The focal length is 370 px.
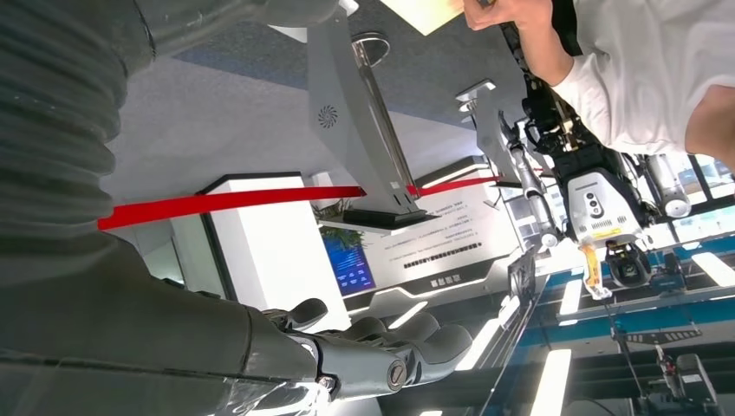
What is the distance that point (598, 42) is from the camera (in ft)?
2.957

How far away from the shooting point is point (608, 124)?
35.87 inches

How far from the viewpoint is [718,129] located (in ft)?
2.650

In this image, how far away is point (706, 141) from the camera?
2.718 feet

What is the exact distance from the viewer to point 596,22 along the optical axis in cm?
90.5

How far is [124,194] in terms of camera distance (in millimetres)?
2997
